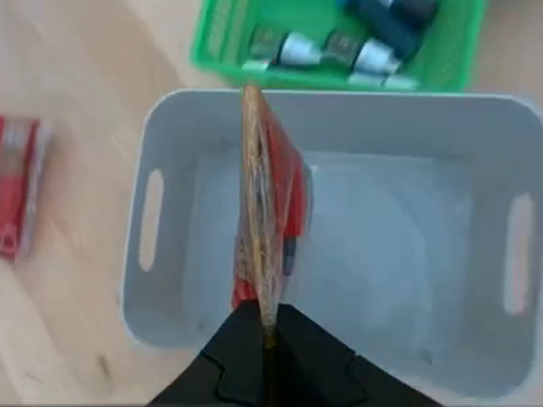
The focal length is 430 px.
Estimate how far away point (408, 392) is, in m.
0.062
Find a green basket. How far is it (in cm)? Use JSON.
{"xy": [439, 66], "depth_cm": 25.6}
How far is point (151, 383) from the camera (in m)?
0.304
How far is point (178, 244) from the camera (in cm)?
29.4
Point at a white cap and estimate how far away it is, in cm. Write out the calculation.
Pixel: (376, 60)
Opposite edges: (358, 52), (399, 65)
Size in the image = sqrt((399 - 358)^2 + (65 - 52)^2) = 43 px
Real size: about 2.6 cm
Depth = focal length * real size / size in the image = 430 * 2.6 / 43 = 26.0 cm
